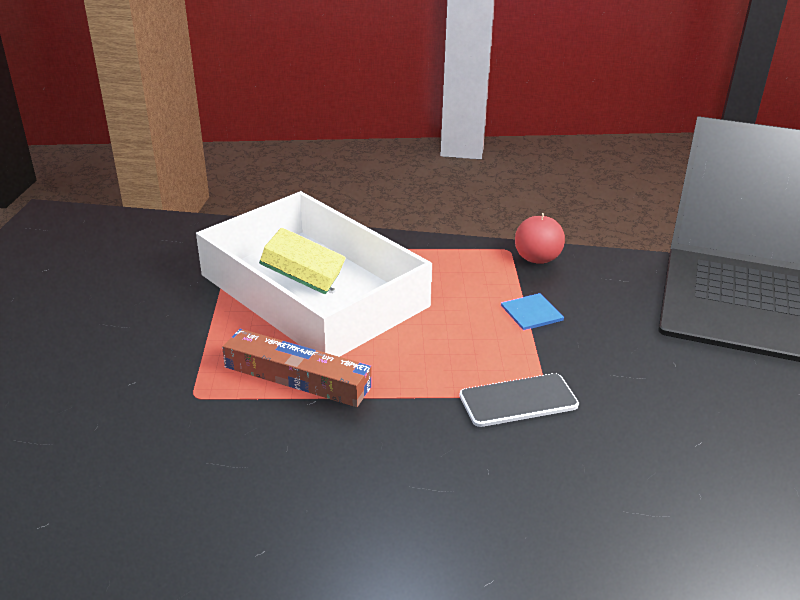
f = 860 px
### Could you tell me whether the box at [298, 367] would fit into a gap 110 millimeters wide?
Yes

### what length is the box at [298, 367]
No need to be exact. Use a full sentence.
Judging from the image, the box at [298, 367] is about 203 millimeters long.

### How far apart are the tile at [531, 311] and the sponge at [302, 260] in real space, point to point? No need to be exact. Use a full sentence.
Measured in 3D, the distance from the tile at [531, 311] to the sponge at [302, 260] is 344 millimeters.

### Before I go further, how long is the phone? No need to be exact. Use a full sentence.
The maximum extent of the phone is roughly 141 millimeters.

### Depth estimate for the tile at [531, 311], please. No need to be exact. Use a full sentence.
The tile at [531, 311] lies at roughly 1249 millimeters from the camera.

